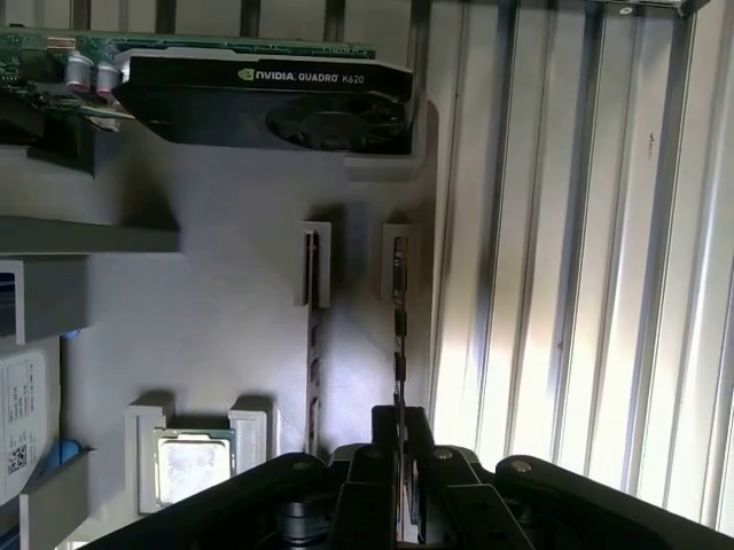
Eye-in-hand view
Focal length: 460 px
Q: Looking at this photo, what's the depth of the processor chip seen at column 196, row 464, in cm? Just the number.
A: 20.2
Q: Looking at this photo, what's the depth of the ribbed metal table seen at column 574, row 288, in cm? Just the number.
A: 21.1
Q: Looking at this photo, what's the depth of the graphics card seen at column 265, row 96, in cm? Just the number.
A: 13.4
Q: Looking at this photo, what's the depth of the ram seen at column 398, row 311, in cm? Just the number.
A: 20.2
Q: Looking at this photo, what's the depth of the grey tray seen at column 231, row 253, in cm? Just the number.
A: 20.6
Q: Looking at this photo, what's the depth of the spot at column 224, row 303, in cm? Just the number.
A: 20.8
